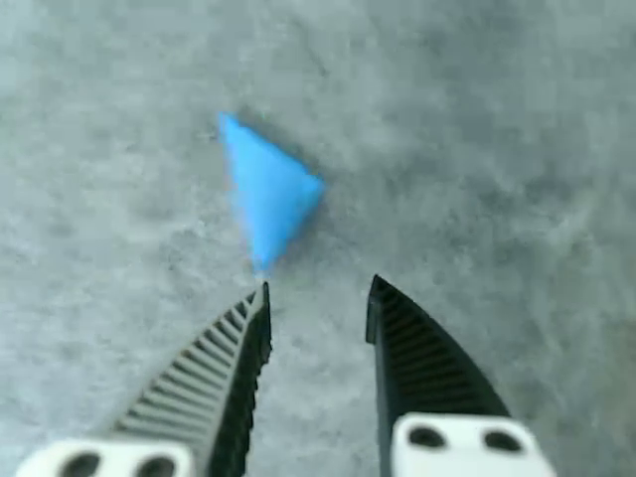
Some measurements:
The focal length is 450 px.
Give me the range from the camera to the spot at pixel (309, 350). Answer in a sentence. The camera's distance to the spot at pixel (309, 350) comes out to 0.14 m.
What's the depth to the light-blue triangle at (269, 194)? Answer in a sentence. Judging by eye, the light-blue triangle at (269, 194) is 0.13 m from the camera.
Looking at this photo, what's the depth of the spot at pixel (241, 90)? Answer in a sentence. The range from the camera to the spot at pixel (241, 90) is 0.13 m.
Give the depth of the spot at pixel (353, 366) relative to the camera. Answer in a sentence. In camera coordinates, the spot at pixel (353, 366) has a depth of 0.14 m.
